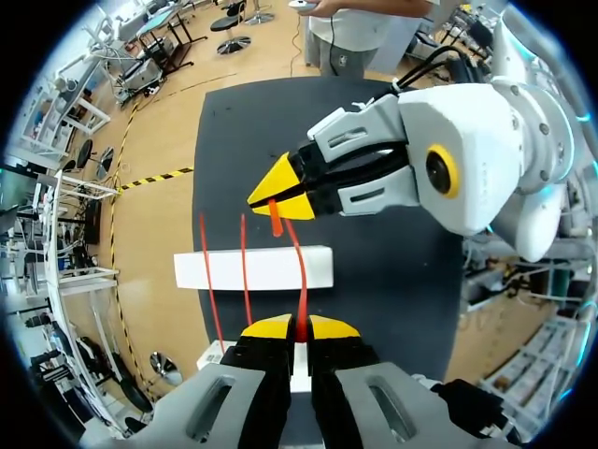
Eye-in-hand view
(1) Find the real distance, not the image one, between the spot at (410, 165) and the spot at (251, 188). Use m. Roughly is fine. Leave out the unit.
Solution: 0.36
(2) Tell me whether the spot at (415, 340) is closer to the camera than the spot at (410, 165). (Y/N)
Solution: N
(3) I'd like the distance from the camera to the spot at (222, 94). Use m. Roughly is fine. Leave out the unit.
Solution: 0.43
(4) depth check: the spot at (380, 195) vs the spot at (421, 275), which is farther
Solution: spot at (421, 275)
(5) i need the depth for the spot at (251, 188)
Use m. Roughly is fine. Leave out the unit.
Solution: 0.42
